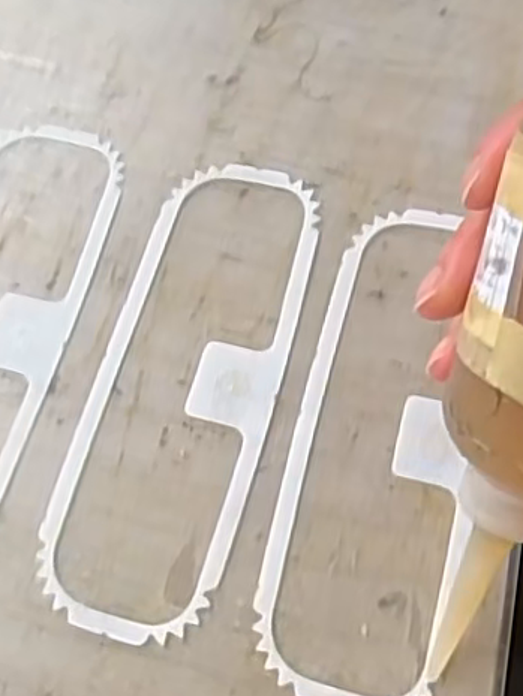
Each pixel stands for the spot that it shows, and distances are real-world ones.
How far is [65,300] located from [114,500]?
87 mm

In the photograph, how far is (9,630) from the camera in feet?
0.968

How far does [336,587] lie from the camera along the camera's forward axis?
0.296 metres

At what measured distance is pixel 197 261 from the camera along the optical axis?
1.154 feet

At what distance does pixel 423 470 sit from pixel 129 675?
12.3 centimetres

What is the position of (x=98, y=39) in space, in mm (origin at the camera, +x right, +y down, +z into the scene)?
(-76, -144, 401)

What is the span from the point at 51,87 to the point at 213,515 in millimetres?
211

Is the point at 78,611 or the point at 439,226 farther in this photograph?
the point at 439,226

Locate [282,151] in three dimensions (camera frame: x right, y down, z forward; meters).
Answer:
(0.009, -0.085, 0.371)

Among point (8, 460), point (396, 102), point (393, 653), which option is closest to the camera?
point (393, 653)

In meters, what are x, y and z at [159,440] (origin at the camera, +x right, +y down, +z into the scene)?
(-0.038, 0.034, 0.319)

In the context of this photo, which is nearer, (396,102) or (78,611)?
(78,611)

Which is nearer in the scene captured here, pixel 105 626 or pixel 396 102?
pixel 105 626

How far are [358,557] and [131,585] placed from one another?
8.0 centimetres

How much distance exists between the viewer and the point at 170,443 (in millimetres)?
319

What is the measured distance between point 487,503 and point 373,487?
7.3 cm

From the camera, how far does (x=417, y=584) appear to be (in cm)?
29.6

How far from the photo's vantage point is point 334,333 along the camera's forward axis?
33.7cm

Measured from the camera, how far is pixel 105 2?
1.351 ft

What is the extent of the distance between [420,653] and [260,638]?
5.4cm

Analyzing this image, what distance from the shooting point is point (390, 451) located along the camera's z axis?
0.316 m

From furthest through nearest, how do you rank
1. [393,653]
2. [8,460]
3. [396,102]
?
[396,102]
[8,460]
[393,653]

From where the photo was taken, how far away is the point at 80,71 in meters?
0.395
